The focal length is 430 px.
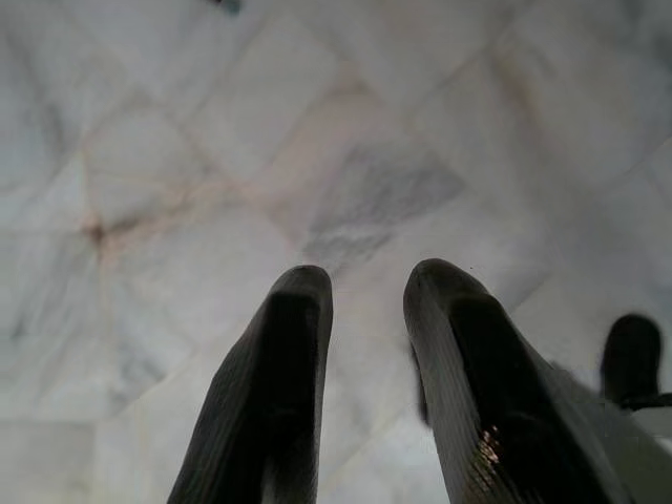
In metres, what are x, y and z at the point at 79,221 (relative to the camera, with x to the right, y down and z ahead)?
(-0.454, -0.055, 0.740)

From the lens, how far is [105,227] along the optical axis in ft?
2.376

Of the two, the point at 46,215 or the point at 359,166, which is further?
the point at 46,215

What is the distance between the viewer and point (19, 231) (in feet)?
2.508

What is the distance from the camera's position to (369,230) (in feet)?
2.156

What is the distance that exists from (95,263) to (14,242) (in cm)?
17.8

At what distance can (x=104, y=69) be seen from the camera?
0.803 meters

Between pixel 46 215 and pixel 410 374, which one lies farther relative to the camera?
pixel 46 215

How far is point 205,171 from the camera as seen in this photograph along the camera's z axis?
27.27 inches

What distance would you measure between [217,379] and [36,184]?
90.3cm

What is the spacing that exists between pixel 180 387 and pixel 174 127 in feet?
1.419

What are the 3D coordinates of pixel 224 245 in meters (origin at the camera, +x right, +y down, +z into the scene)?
(-0.185, -0.012, 0.681)

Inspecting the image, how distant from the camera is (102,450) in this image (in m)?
0.711

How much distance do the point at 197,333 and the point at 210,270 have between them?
0.103 m

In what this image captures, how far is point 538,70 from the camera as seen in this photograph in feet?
2.244

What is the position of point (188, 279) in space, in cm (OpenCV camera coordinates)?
(-24.4, 4.4, 68.7)

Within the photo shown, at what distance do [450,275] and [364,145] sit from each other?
0.600 meters

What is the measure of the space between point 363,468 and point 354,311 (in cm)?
24.1

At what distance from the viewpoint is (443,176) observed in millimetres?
646

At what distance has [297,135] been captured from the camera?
0.673m

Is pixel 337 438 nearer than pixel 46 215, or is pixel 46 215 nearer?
pixel 337 438
